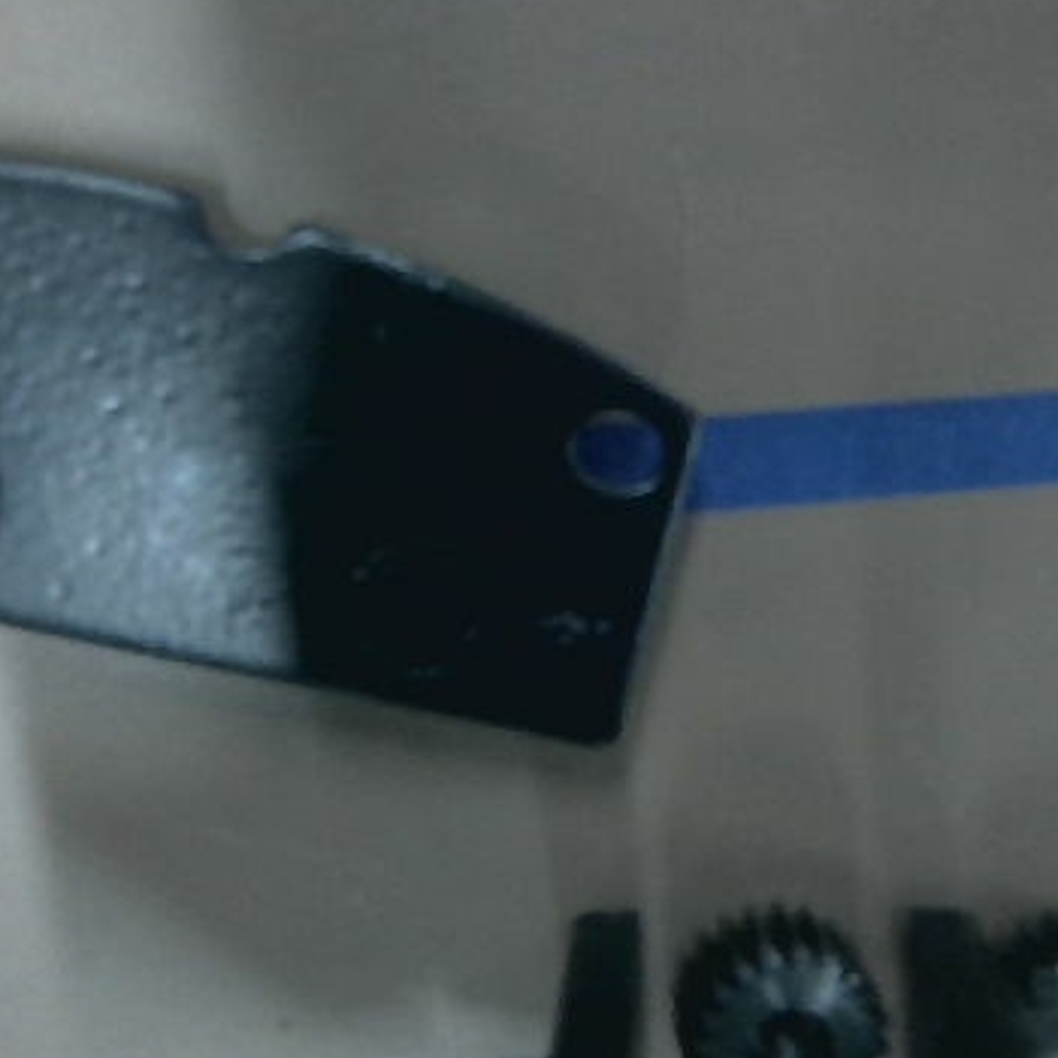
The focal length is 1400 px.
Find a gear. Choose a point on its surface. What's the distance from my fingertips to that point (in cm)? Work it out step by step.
Where the fingertips would meet: pixel (766, 997), depth ≈ 16.0 cm
Gear: pixel (781, 1011), depth ≈ 15.2 cm
Ahead = object depth - fingertip depth = 15.2 - 16.0 = -0.8 cm
Right of the fingertips ≈ 0.1 cm
Down from the fingertips ≈ -0.1 cm
Straight-line distance = sqrt(ahead^2 + right^2 + down^2) = sqrt((-0.8)^2 + 0.1^2 + (-0.1)^2) = 0.8 cm
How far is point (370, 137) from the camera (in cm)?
13.4
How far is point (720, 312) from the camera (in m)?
0.142
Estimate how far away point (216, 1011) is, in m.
0.148
